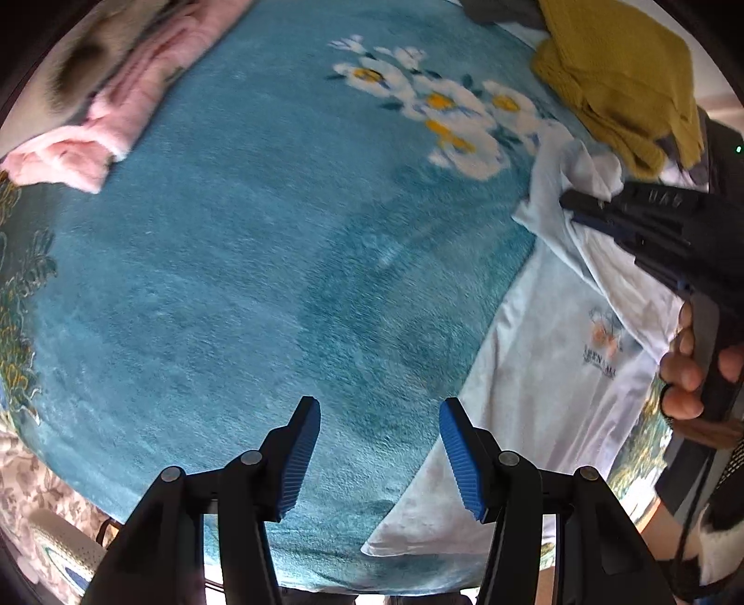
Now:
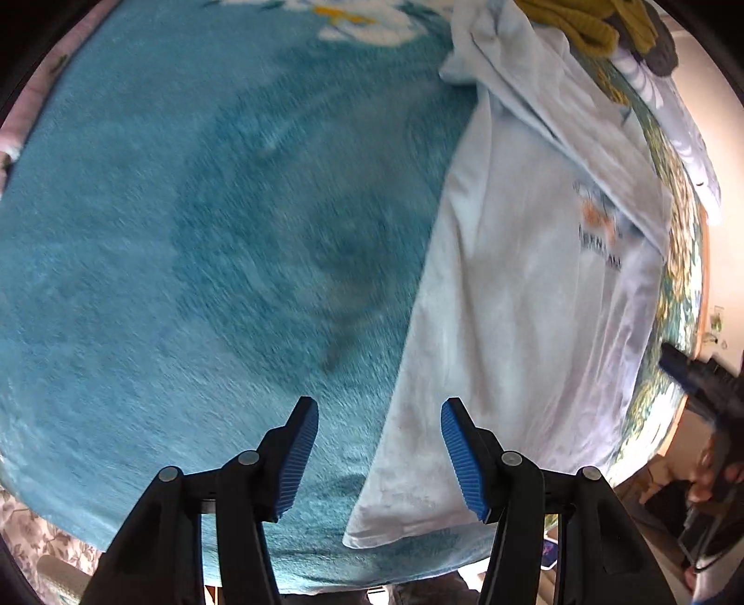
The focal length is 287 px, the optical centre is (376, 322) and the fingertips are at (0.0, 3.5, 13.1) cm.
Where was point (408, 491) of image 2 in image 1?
[419, 518]
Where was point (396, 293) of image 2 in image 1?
[448, 387]
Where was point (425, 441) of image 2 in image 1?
[442, 486]
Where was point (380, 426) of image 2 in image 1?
[415, 471]
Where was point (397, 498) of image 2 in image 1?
[410, 522]
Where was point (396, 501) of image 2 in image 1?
[409, 524]
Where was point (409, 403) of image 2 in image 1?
[439, 459]
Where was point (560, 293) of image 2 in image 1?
[557, 397]
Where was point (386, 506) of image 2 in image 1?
[401, 526]
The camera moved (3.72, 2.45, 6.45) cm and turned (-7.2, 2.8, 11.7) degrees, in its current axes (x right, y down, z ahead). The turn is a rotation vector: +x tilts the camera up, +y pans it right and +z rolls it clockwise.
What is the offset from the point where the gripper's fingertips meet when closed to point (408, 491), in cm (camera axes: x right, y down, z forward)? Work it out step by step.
Same point in image 1: (419, 518)
Lens distortion: too large to triangulate
Depth by eye: about 15.5 cm
Right of the camera: about 2.0 cm
Down from the camera: about 10.4 cm
Offset = (right, down, depth) - fingertips = (2.0, 10.4, 15.5) - (0.0, 3.5, 13.1) = (2.0, 6.9, 2.4) cm
Between the fingers? no
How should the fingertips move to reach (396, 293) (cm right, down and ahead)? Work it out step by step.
Same point in image 1: (448, 387)
Lens distortion: too large to triangulate
Depth by eye: about 13.8 cm
Right of the camera = (x - centre x) * depth / focal length = (396 - 376) * 13.8 / 287 = 1.0 cm
Down from the camera = (y - centre y) * depth / focal length = (293 - 322) * 13.8 / 287 = -1.4 cm
Offset = (right, down, depth) - fingertips = (1.0, -1.4, 13.8) - (0.0, 3.5, 13.1) = (1.0, -4.9, 0.7) cm
Between the fingers? no
